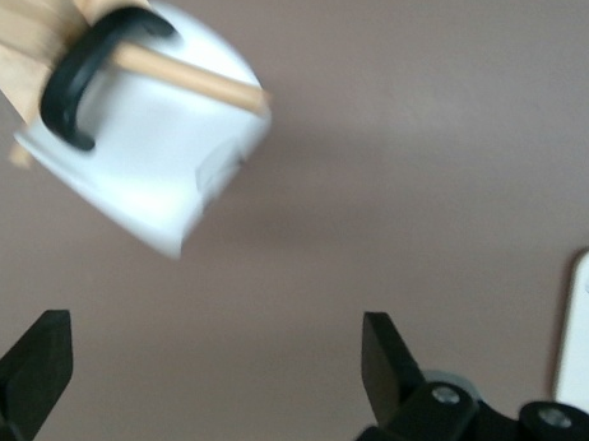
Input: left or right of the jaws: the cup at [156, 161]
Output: left
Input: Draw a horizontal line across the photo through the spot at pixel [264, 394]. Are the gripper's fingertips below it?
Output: no
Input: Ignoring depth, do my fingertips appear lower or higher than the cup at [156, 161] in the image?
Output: lower
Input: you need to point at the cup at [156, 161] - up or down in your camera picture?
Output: up
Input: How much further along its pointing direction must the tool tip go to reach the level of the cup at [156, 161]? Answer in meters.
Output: 0.055
